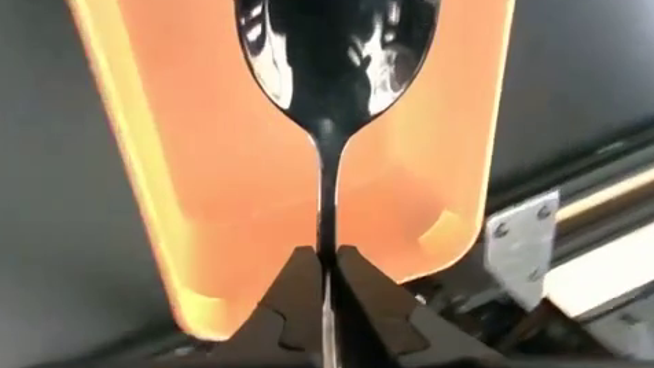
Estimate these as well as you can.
The z-distance from the camera to the translucent brown bin at 187,192 is nineteen centimetres.
From the camera, the point at 566,59 is more distant than the glossy black metal spoon at 326,40 by seventeen centimetres.
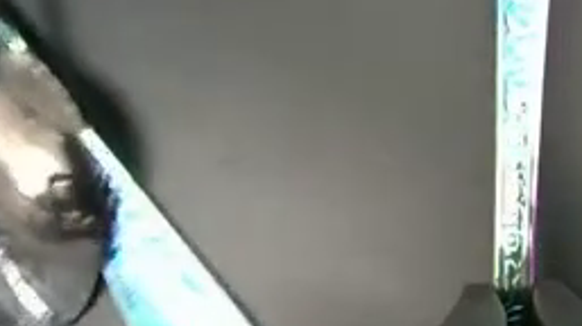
The z-distance from the camera to the teal handle at 184,315 is fifteen centimetres.
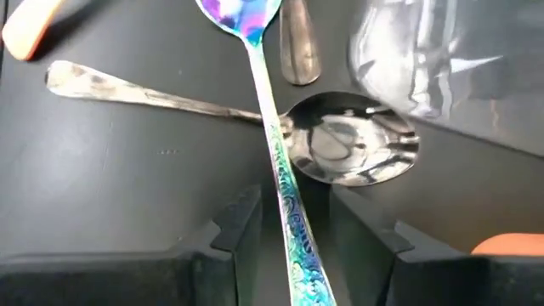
The z-distance from the camera to the iridescent spoon at 268,127 is twelve centimetres.
